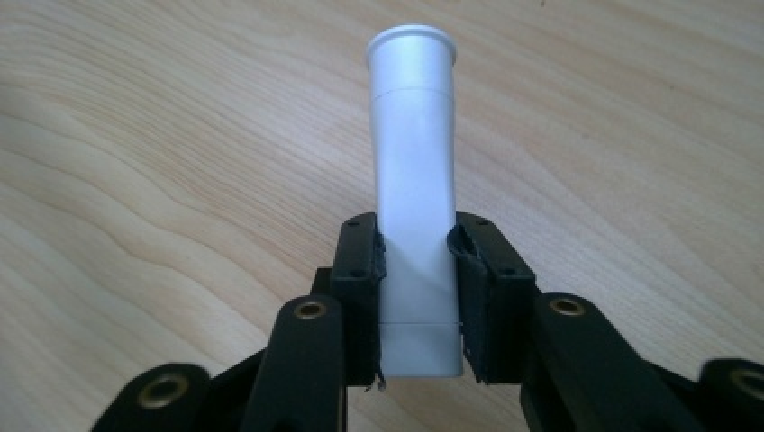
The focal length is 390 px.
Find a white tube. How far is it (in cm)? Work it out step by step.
Location: (413, 170)
Endpoints: (411, 25), (419, 376)
Apparent size = √((419 - 411)² + (376 - 25)²) = 351 px
True size ≈ 8.5 cm
Distance from the camera = focal length × true size / apparent size = 390 × 8.5 / 351 = 9.4 cm
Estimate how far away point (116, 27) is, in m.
0.205
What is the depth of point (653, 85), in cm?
17.9
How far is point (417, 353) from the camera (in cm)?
8.9
